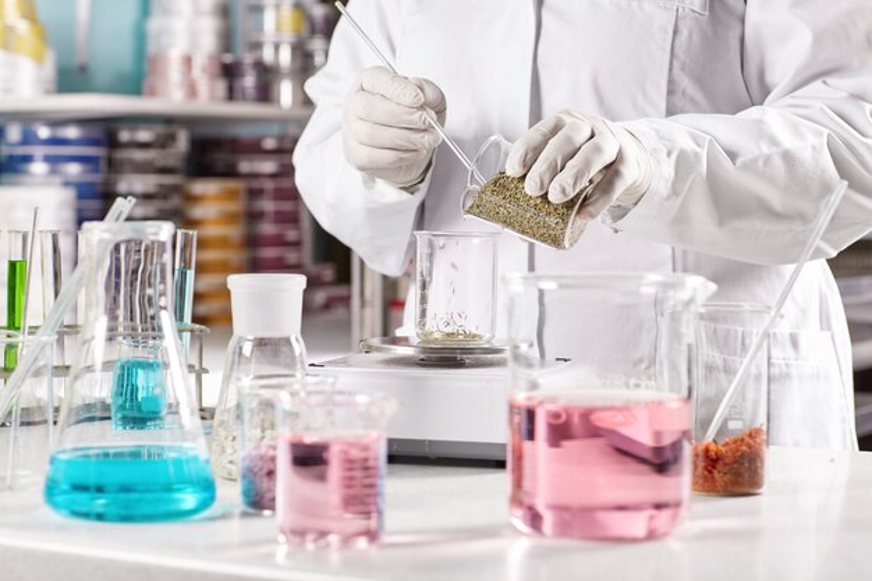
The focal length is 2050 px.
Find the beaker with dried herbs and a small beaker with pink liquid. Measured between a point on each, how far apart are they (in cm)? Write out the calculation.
Beaker with dried herbs: at (744, 411), depth ≈ 137.0 cm
Small beaker with pink liquid: at (601, 401), depth ≈ 121.7 cm
Difference across the image ≈ 10.9 cm
Depth difference = 137.0 − 121.7 = 15.3 cm
Total distance = √(difference across the image² + depth difference²) = √(10.9² + 15.3²) = 18.8 cm
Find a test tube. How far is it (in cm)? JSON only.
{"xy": [53, 289], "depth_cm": 152.9}
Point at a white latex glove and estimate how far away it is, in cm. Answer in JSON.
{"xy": [581, 162], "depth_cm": 152.3}
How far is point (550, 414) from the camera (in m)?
1.205
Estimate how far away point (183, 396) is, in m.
1.288
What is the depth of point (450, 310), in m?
1.613
